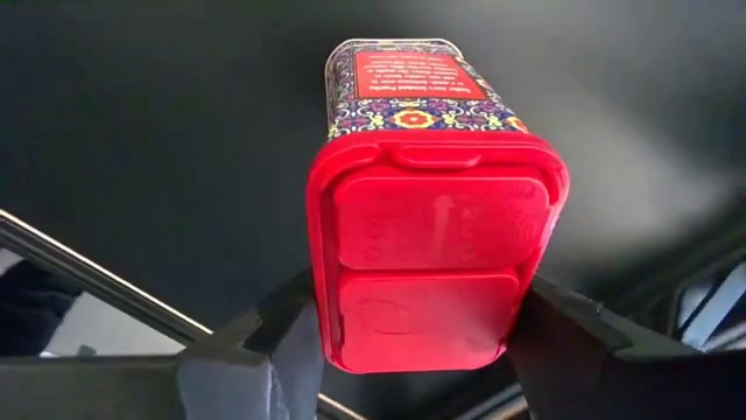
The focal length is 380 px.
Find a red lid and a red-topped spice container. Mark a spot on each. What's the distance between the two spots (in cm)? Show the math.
Red lid: pixel (330, 291), depth ≈ 8.3 cm
Red-topped spice container: pixel (434, 233), depth ≈ 7.4 cm
Offset across the image ≈ 2.5 cm
Depth offset = 8.3 - 7.4 = 0.9 cm
Total distance = √(offset across the image² + depth offset²) = √(2.5² + 0.9²) = 2.7 cm
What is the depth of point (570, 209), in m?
0.205
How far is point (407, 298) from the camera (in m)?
0.083
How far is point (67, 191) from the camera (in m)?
0.194
